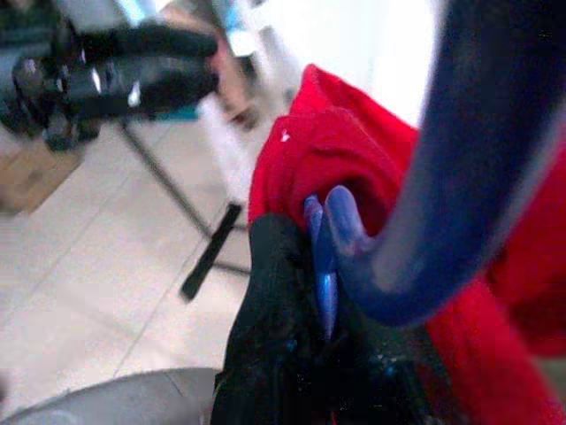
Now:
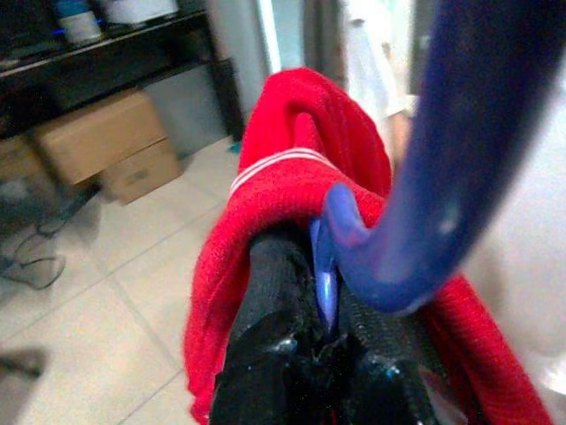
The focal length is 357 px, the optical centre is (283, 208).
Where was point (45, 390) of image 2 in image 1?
[15, 403]
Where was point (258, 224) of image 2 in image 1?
moved
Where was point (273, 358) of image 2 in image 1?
on the gripper
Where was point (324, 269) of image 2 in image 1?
on the gripper
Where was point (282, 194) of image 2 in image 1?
moved
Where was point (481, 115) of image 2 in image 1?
on the gripper
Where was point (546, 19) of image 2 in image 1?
on the gripper
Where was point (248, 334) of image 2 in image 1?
on the gripper
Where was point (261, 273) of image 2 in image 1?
on the gripper
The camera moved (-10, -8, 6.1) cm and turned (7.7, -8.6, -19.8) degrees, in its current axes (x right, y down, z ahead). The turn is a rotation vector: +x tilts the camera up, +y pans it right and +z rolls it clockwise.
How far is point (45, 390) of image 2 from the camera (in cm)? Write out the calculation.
Match in image 1: (15, 403)
Lens distortion: small
Without the rotation = (15, 403) rotated by (-7.7, 8.6, 19.8) degrees = (23, 351)
Disparity in y = 351 - 390 = -39 px
Pixels from centre = 351 - 208 = 143 px
Depth = (focal length * move down - pixels from centre * move ahead) / disparity = (357 * (-8) - 143 * 6.1) / (-39) = (-2856 - 872.3) / (-39) = -3728.3 / (-39) = 95.6 cm
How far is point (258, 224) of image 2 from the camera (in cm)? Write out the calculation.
Match in image 1: it moved, so can't triangulate
Depth by eye: about 8.5 cm
